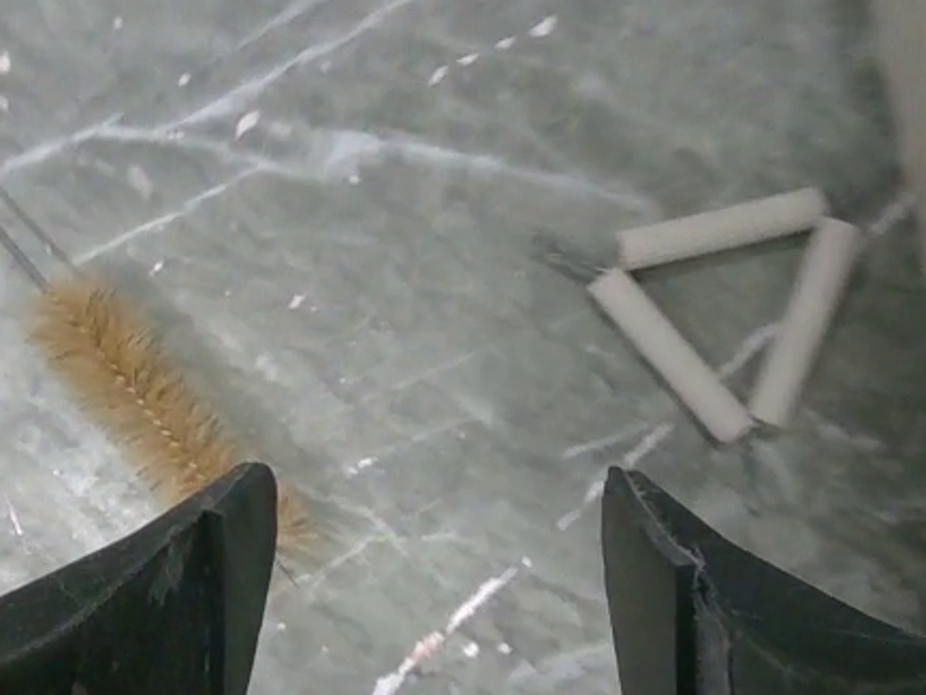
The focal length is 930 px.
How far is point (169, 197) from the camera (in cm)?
24.6
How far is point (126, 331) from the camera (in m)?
0.24
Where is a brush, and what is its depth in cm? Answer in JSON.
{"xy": [126, 382], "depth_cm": 23.8}
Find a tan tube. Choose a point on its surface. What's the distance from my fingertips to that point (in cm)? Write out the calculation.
Where the fingertips would meet: at (437, 489), depth: about 14.9 cm
Tan tube: at (624, 301), depth: about 24.1 cm
Ahead = object depth - fingertip depth = 24.1 - 14.9 = 9.2 cm
Right of the fingertips: about 4.5 cm
Down from the fingertips: about -3.7 cm
Straight-line distance = sqrt(ahead^2 + right^2 + down^2) = sqrt(9.2^2 + 4.5^2 + (-3.7)^2) = 10.9 cm
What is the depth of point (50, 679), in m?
0.07
